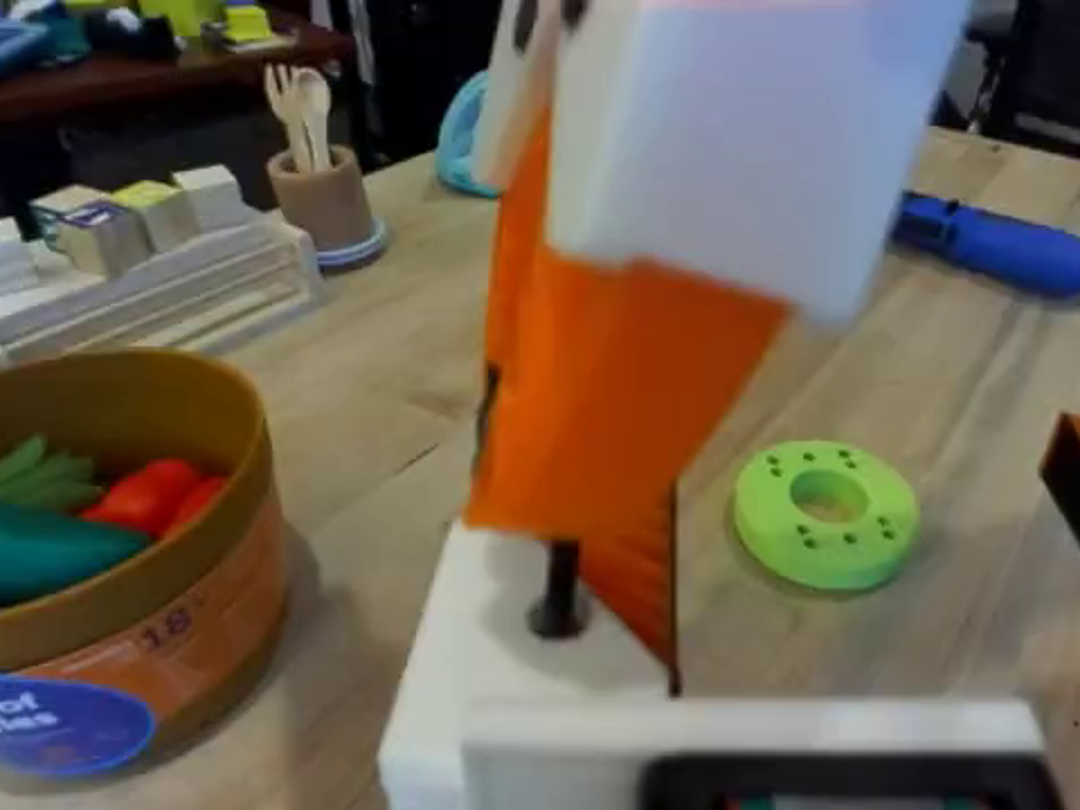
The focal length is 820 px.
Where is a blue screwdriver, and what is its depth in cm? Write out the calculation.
Location: (995, 239)
Opposite edges: (996, 279), (1014, 219)
Span in the image = sqrt((1014 - 996)^2 + (279 - 219)^2) = 63 px
Actual span ≈ 4.5 cm
Depth = focal length * actual span / span in the image = 820 * 4.5 / 63 = 58.6 cm
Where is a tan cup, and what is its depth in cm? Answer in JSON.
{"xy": [318, 201], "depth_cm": 55.4}
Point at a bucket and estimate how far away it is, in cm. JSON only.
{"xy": [151, 608], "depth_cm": 25.2}
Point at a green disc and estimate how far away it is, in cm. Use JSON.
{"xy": [824, 516], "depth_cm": 40.3}
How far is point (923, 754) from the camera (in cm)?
9.7
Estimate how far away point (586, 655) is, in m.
0.128
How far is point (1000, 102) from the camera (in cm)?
163.6
